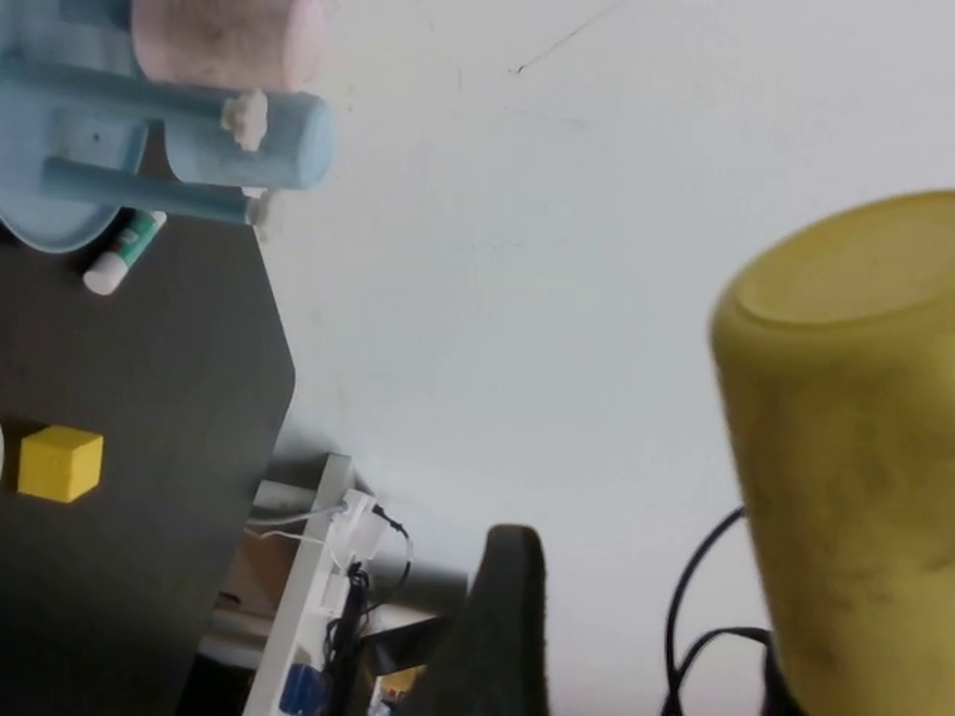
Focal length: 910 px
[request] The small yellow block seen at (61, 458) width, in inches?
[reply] 1.8
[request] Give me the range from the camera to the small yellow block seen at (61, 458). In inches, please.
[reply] 20.5
